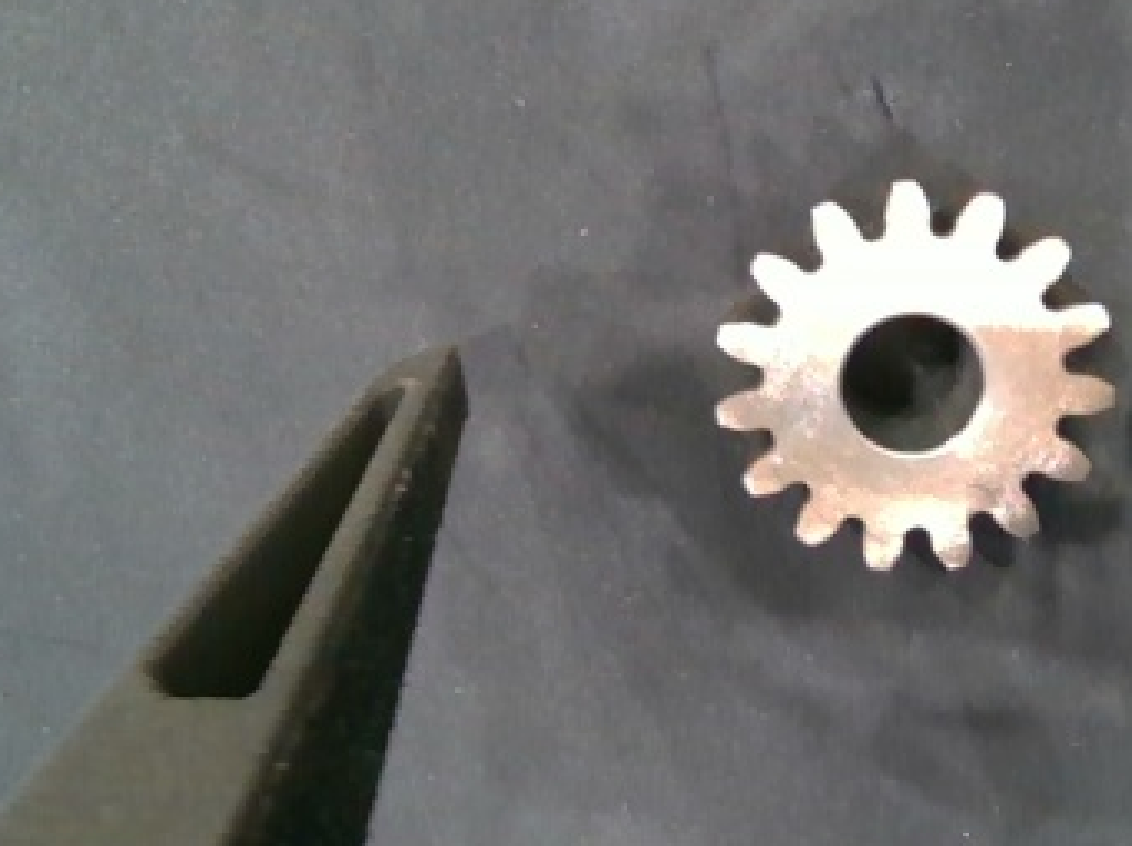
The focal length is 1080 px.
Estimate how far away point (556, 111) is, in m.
0.133
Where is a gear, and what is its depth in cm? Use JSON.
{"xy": [931, 359], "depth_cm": 12.9}
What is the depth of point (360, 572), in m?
0.088
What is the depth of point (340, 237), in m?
0.139
